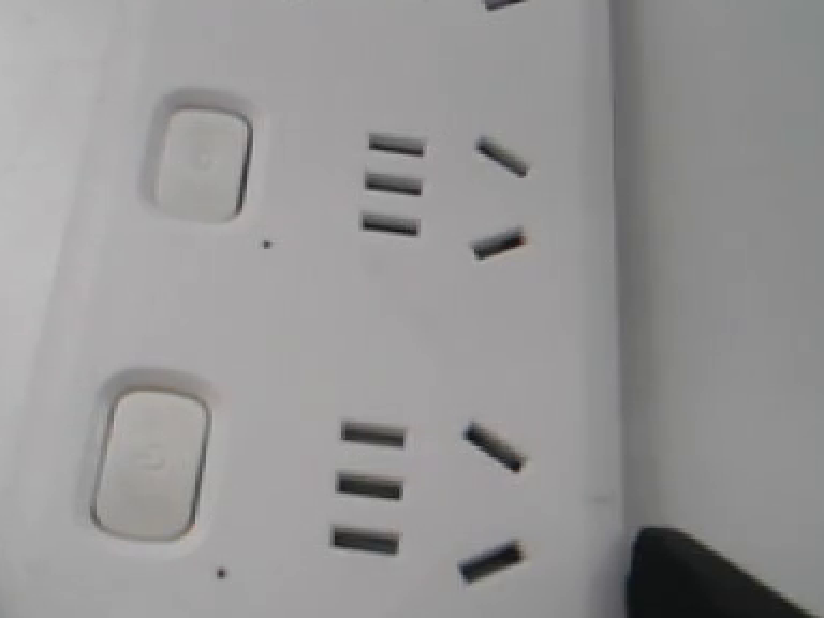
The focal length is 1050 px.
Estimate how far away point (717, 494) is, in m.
0.15
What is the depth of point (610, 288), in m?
0.14
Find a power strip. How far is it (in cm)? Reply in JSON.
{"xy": [307, 558], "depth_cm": 11.3}
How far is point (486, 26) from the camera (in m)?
0.15
